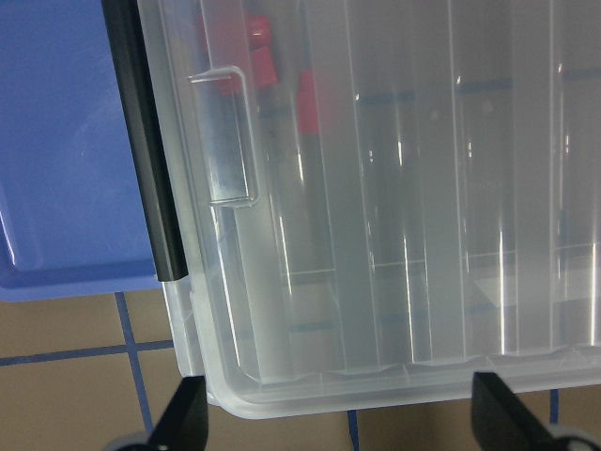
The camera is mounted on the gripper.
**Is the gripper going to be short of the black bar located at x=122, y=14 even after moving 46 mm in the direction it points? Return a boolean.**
true

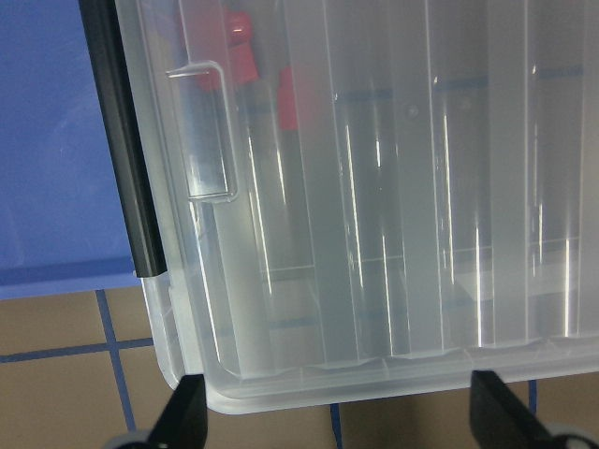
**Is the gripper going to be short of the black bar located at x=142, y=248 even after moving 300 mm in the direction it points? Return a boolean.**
false

